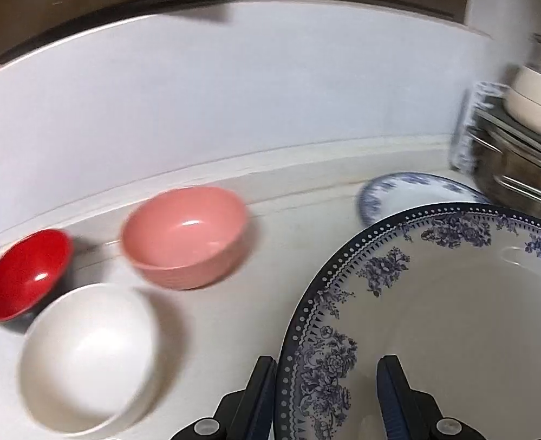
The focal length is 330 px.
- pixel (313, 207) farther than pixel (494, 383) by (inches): 11.9
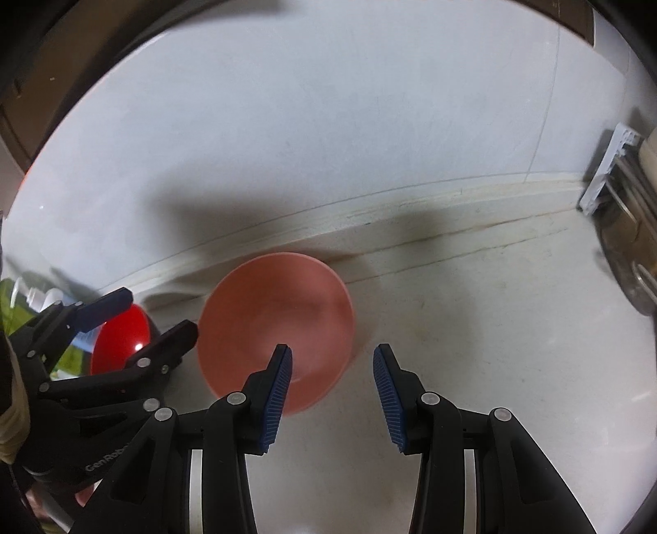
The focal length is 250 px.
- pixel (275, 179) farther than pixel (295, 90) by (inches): 2.3
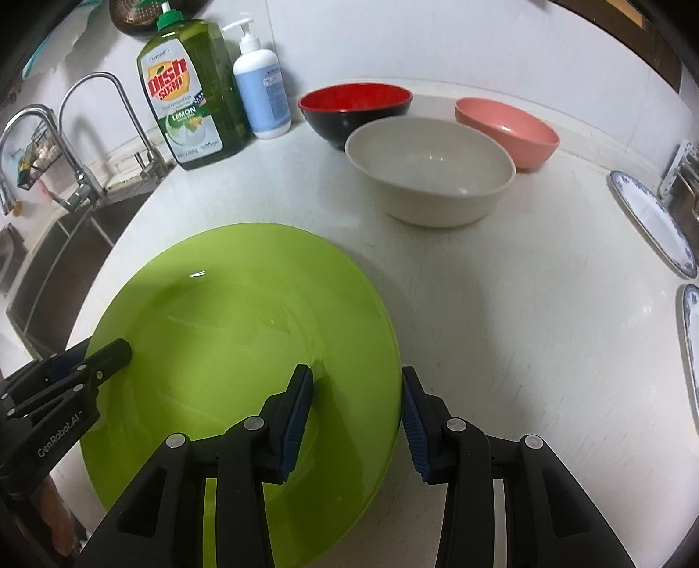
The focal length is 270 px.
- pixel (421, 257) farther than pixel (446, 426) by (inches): 4.5
